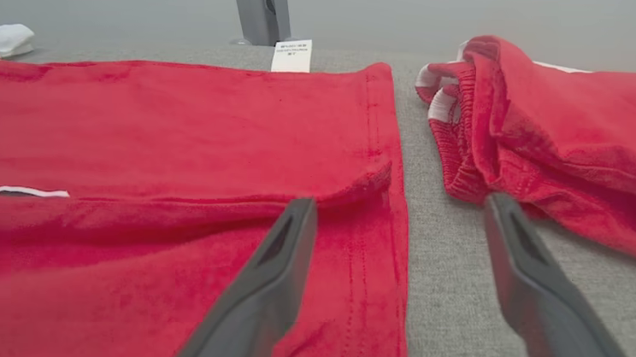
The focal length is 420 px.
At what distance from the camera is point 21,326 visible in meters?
0.153

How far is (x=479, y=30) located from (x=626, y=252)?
46.5cm

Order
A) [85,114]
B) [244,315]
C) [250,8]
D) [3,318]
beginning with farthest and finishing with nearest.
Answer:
[250,8] → [85,114] → [3,318] → [244,315]

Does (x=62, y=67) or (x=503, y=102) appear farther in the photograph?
(x=62, y=67)

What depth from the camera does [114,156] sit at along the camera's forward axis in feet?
0.736

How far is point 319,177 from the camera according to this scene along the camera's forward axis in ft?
0.647

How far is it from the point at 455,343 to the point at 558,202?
0.074 m

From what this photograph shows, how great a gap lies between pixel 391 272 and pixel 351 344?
0.032 metres

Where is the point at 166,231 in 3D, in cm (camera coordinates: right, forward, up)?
(-5.6, 17.2, -2.0)

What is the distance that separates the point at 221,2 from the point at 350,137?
45.4 cm

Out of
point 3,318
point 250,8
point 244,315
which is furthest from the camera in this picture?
point 250,8

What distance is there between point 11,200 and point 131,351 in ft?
0.283

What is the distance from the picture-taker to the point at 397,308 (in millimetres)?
155

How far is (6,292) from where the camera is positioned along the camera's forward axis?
159 mm

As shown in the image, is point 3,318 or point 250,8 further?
point 250,8

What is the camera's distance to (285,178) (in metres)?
0.198

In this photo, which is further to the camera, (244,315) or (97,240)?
(97,240)

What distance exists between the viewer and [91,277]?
16.0 centimetres

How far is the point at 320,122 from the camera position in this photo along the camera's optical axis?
23.4 cm

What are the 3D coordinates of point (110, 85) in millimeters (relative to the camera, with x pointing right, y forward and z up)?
(-131, 287, 60)

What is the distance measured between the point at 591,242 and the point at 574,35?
47.9 cm

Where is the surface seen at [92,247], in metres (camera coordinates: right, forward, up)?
(-0.086, 0.180, -0.026)

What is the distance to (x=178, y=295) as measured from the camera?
15.6 centimetres
